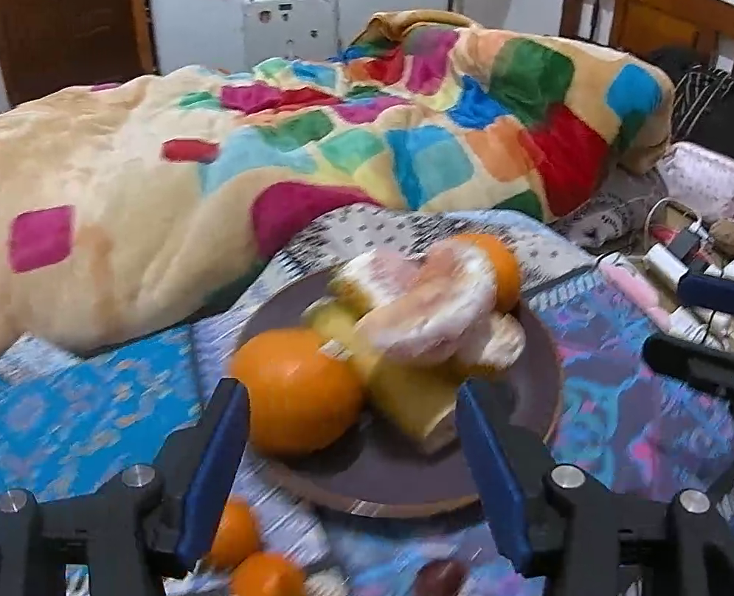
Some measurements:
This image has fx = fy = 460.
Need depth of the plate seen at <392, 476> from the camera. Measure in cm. approximately 21.4 cm
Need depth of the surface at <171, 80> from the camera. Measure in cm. approximately 80.1 cm
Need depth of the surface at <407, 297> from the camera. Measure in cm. approximately 21.8 cm
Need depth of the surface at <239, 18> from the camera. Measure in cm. approximately 163.2 cm
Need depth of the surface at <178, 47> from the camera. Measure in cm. approximately 161.3 cm
